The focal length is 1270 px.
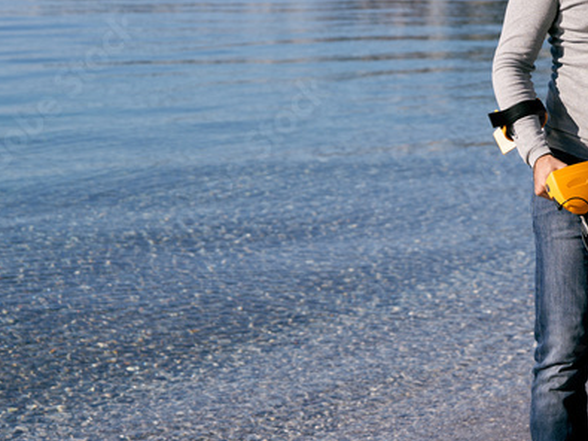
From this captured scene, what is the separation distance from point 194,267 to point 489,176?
3.53 m

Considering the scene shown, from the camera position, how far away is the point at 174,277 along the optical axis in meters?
7.54

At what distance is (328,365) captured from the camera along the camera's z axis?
6.09m

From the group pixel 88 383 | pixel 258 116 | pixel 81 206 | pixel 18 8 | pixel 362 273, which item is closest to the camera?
pixel 88 383

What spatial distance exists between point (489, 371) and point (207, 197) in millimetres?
4173

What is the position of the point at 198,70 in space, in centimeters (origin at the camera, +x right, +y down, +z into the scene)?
(-131, -206, 1757)

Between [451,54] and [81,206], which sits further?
[451,54]

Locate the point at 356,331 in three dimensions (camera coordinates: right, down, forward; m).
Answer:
(0.32, 0.57, 6.56)

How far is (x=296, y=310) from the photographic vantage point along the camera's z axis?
6.91 metres

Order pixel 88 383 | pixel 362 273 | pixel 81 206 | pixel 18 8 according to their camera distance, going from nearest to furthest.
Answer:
pixel 88 383 → pixel 362 273 → pixel 81 206 → pixel 18 8

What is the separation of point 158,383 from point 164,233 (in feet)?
9.22

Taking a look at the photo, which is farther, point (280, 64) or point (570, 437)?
point (280, 64)

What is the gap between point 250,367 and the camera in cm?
608

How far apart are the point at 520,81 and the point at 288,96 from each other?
1173 centimetres

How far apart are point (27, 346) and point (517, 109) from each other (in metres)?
3.59

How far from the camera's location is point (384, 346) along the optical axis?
20.8ft

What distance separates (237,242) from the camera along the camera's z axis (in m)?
8.36

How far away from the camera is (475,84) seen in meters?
15.9

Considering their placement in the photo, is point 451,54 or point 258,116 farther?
point 451,54

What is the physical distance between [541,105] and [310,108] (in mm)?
10771

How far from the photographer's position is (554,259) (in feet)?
11.8

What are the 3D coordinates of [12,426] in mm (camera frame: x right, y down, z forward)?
(-1160, 851, 5405)

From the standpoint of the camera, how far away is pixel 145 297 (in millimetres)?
7177
